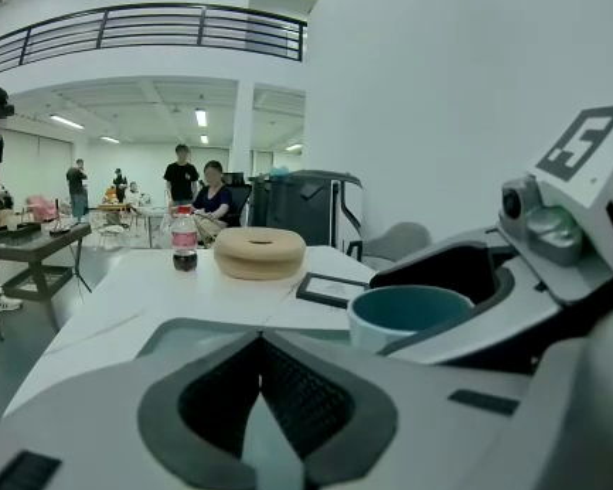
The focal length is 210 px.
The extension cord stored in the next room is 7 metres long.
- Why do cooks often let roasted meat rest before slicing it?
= Resting helps the meat hold on to its juices when it is cut.
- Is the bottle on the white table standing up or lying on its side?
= The bottle is standing upright.
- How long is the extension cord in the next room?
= The extension cord is 7 metres long.
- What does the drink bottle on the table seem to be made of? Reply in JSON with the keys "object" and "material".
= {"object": "drink bottle", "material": "clear plastic"}
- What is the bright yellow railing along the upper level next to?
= The railing along the upper level is black, not bright yellow, and it runs next to white walls.
- Is the distance from the camera to the spot at pixel [275, 316] smaller than the distance from the camera to the spot at pixel [425, 67]? Reply YES or NO.
= YES.
- Tell me the distance from the camera to the cup at [409, 313]. (in inches) Round it. Digits only.
= 7
